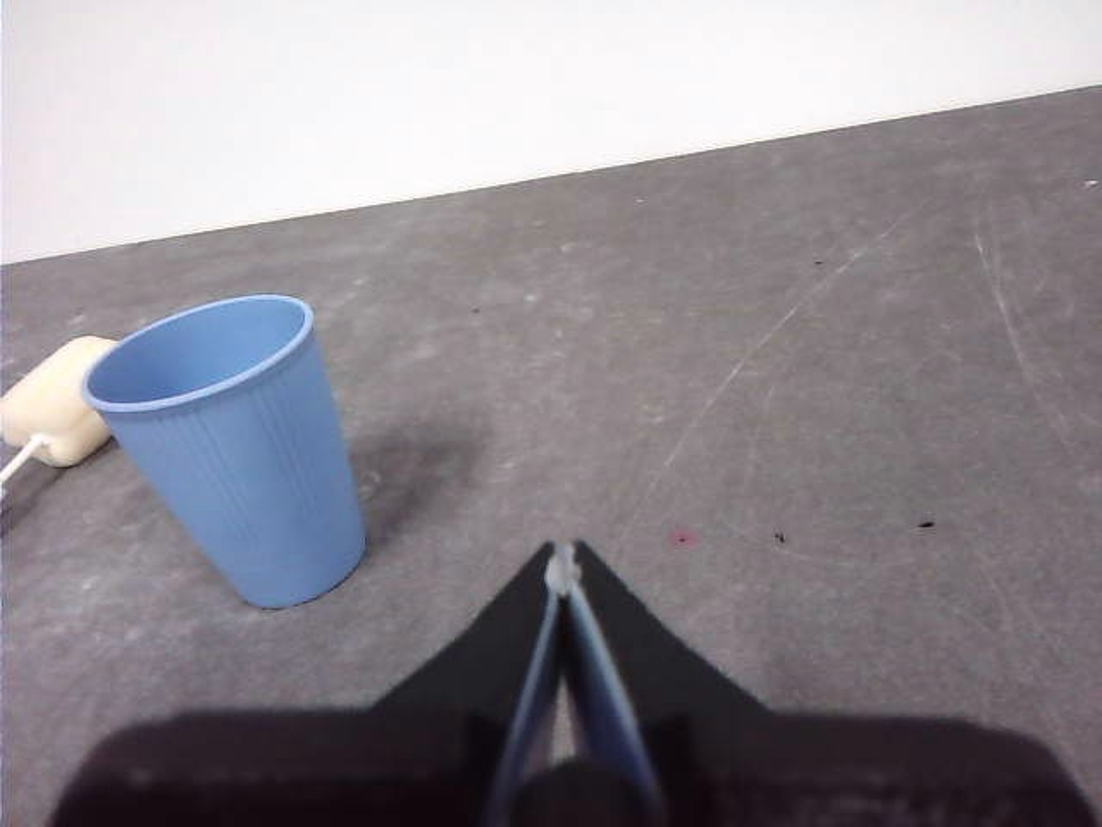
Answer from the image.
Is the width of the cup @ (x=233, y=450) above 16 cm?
no

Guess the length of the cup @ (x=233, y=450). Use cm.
12.0

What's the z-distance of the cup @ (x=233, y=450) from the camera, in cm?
25.3

